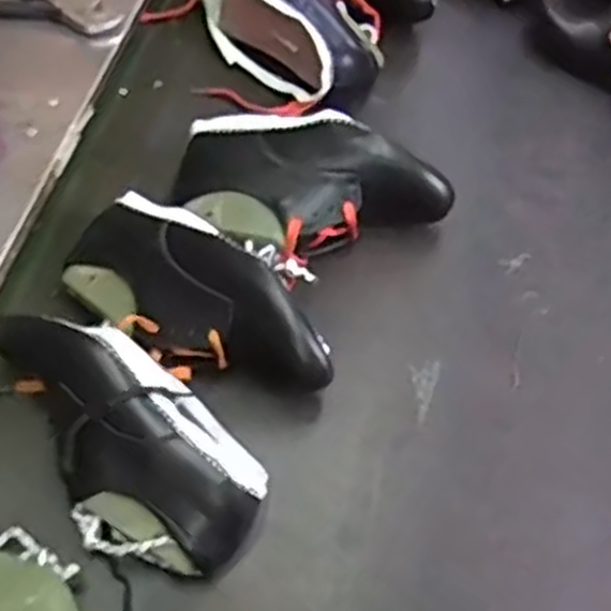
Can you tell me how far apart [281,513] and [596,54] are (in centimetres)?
61.0

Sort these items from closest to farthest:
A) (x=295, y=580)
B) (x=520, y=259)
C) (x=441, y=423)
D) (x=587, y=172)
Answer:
(x=295, y=580) → (x=441, y=423) → (x=520, y=259) → (x=587, y=172)

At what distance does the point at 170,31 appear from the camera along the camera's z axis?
0.909 meters

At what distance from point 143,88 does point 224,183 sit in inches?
7.52

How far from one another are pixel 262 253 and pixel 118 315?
14.7 centimetres

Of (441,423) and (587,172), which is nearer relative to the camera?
(441,423)

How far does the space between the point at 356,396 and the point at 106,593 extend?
25.0 cm

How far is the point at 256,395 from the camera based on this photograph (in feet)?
2.196

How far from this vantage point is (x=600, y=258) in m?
0.782

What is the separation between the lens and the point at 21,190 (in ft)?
2.431

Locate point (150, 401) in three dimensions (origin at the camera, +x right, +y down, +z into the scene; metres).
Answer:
(-0.111, 0.069, 0.585)

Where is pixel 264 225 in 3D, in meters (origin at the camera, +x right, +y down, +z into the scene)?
(-0.037, -0.070, 0.736)

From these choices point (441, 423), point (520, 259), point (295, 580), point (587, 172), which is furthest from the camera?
point (587, 172)

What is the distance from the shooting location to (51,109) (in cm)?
79.6

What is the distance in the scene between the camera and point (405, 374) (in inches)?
27.39

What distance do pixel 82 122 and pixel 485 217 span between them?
39.6cm

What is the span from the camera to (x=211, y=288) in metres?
0.644

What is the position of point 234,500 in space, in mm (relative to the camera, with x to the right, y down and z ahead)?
(-51, 139, 576)

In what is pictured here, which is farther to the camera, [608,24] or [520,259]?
[608,24]

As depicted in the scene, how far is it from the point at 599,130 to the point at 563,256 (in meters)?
0.183

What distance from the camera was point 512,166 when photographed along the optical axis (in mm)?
843

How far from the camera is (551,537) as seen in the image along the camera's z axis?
62.6 centimetres

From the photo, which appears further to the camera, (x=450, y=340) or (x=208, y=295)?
(x=450, y=340)
